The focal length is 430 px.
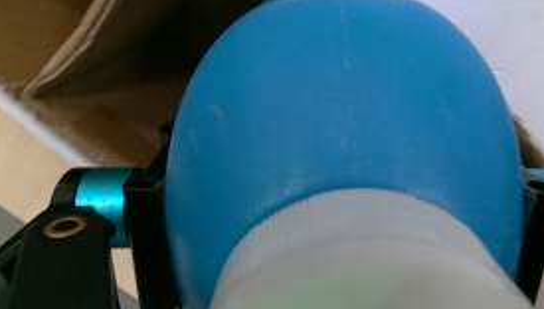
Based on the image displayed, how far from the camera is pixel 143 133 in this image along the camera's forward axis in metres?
0.17

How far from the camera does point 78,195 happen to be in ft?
0.29

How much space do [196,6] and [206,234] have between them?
0.793 feet

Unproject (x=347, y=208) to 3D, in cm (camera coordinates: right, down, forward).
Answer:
(1.1, 0.8, 6.2)

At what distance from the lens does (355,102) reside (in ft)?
0.24

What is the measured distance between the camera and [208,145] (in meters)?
0.08

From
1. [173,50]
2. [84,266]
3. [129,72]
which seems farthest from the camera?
[173,50]

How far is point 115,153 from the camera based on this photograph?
0.15 m

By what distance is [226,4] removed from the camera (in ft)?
0.94

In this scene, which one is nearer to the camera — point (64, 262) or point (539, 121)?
point (64, 262)

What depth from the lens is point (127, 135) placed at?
0.520 feet

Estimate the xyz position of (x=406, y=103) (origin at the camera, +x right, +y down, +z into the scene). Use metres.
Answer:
(0.023, -0.009, 0.073)

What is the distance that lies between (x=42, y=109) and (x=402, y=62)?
112mm

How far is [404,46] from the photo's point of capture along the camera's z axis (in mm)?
78

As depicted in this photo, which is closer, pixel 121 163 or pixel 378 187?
pixel 378 187

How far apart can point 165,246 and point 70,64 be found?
75 mm

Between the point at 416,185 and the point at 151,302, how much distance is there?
0.198 ft

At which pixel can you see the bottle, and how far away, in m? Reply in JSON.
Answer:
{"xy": [339, 137], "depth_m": 0.071}
